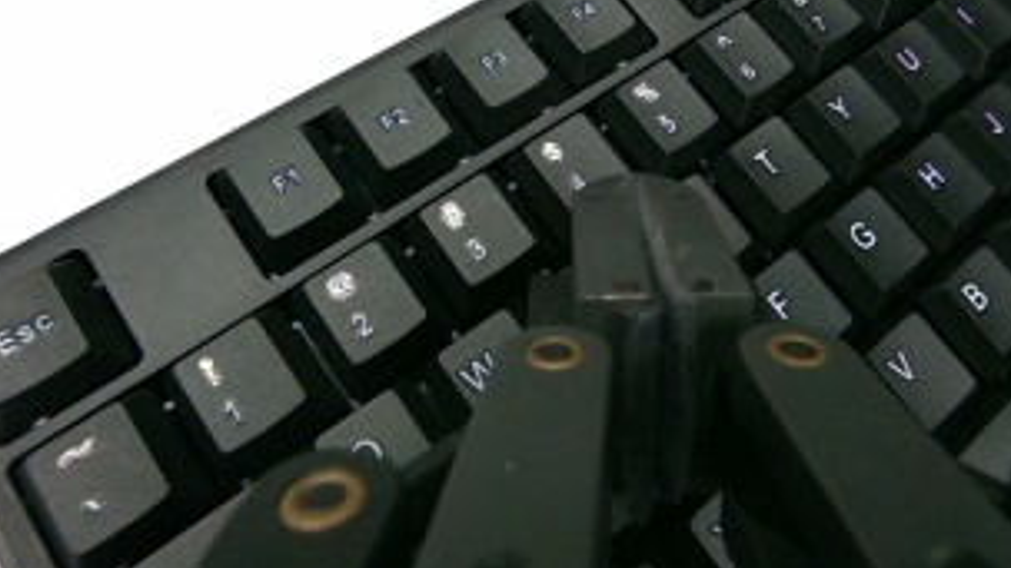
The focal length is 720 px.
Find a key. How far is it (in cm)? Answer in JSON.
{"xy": [34, 340], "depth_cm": 9.3}
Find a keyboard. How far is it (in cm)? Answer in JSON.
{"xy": [922, 38], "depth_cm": 13.5}
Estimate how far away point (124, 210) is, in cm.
10.4
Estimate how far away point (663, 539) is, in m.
0.092
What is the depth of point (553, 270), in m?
0.110
